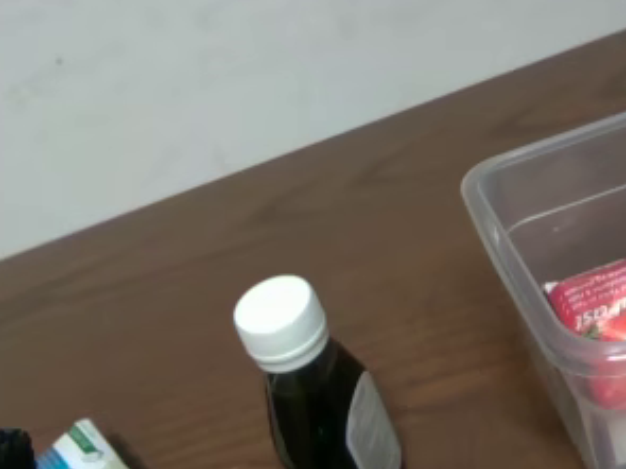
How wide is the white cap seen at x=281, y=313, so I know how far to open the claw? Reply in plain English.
29 mm, roughly.
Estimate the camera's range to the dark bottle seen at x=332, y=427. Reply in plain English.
It's 251 mm away.
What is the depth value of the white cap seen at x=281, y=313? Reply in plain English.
The depth is 238 mm.
